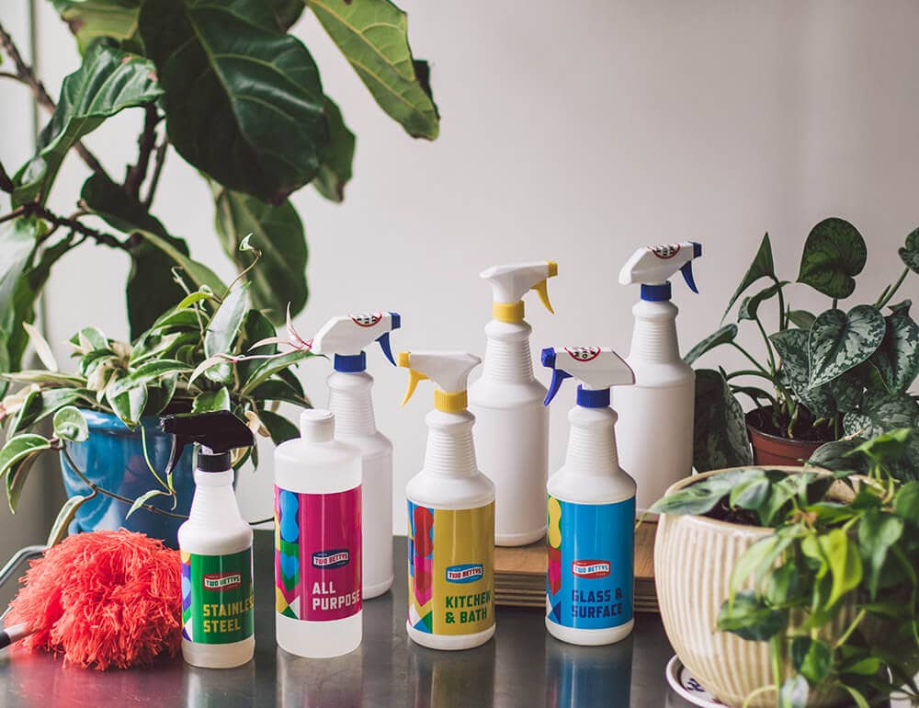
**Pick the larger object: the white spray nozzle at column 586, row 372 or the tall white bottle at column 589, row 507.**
The tall white bottle.

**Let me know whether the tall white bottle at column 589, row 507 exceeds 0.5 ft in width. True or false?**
False.

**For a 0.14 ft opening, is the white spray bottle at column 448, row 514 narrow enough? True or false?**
False.

